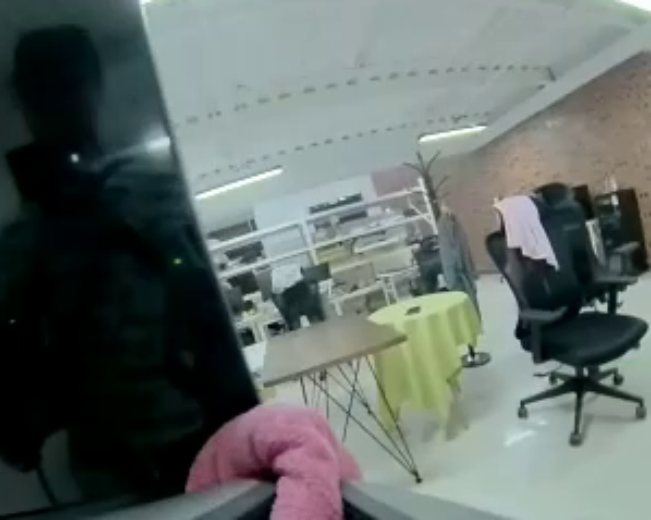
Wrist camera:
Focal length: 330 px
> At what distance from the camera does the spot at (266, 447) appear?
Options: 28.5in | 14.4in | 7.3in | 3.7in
3.7in
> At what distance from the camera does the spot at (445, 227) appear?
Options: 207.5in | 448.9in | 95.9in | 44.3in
95.9in
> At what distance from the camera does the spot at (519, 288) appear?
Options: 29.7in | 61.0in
61.0in
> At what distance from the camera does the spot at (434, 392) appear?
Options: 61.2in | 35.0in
61.2in
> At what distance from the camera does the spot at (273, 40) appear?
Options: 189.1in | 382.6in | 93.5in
93.5in
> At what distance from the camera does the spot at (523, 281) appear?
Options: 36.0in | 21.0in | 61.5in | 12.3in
61.5in
